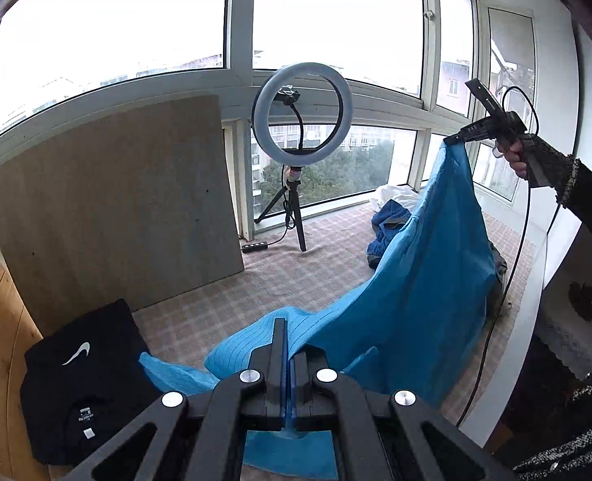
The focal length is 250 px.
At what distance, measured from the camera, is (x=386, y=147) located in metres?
0.95

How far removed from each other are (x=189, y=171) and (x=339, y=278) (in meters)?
0.40

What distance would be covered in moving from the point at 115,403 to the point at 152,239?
0.32 meters

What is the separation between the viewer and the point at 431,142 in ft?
3.66

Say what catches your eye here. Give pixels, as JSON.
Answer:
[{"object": "blue garment", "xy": [423, 293]}]

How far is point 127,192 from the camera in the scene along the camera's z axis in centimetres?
39.1

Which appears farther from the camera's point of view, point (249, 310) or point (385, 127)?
point (385, 127)

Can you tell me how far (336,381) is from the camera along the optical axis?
0.07 meters

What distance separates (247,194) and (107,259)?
1.215ft

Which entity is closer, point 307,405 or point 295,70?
point 307,405

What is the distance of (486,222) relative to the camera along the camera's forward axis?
0.94m

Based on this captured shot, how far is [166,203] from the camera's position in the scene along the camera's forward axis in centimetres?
44.3

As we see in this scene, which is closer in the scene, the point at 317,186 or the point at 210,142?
the point at 210,142

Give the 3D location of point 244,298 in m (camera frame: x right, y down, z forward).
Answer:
(-0.108, 0.121, 0.510)

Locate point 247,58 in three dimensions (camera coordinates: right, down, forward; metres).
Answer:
(-0.101, -0.405, 0.441)

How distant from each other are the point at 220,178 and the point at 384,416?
0.50 meters

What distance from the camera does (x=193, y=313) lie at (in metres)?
0.47

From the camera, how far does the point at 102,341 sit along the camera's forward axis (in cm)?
30.8
